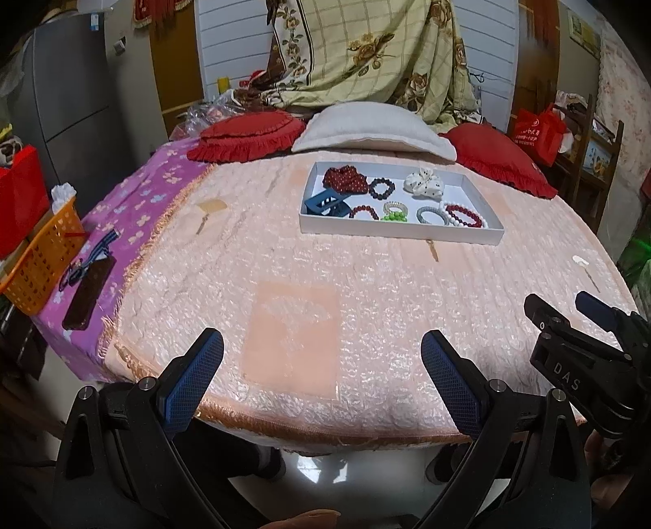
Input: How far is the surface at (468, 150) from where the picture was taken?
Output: I'd estimate 22.6 inches.
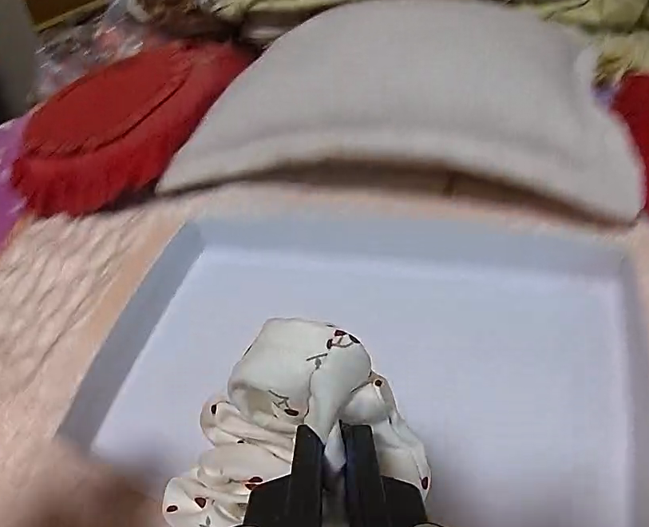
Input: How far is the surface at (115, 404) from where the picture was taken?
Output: I'd estimate 12.1 inches.
